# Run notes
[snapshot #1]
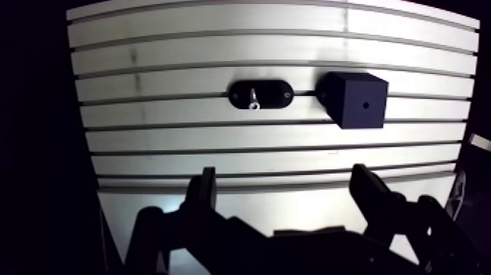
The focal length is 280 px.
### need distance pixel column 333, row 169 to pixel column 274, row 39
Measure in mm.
267 mm

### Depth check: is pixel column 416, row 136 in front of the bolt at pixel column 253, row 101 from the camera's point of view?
Nope

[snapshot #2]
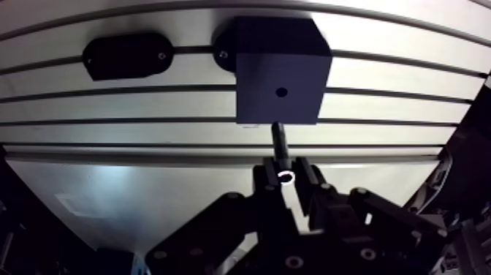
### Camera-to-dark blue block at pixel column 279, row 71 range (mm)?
211 mm

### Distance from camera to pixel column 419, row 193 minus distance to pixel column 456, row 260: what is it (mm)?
-1720 mm

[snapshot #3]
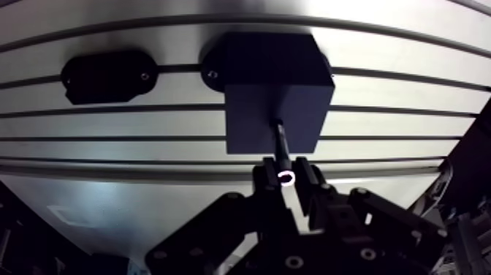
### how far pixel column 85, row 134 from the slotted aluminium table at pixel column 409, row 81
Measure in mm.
386 mm

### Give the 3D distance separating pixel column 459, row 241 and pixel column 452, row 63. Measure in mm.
4017 mm

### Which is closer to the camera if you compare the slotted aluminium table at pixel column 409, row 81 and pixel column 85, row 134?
The slotted aluminium table at pixel column 409, row 81

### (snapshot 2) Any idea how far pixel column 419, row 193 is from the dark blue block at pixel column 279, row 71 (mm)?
450 mm

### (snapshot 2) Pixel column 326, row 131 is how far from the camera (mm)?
362 mm

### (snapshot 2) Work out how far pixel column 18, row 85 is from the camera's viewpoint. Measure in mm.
296 mm

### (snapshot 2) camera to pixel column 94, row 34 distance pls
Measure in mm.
253 mm

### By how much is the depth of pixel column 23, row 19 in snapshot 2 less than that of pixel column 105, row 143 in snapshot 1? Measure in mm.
259 mm

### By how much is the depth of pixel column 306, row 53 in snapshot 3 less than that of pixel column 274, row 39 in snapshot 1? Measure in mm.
214 mm

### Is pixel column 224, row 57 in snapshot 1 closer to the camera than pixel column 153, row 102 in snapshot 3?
Nope

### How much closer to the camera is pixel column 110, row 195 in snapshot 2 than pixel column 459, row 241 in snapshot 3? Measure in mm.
2227 mm

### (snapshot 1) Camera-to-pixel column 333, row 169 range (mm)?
511 mm

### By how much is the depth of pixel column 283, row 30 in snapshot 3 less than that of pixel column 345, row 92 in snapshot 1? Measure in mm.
158 mm

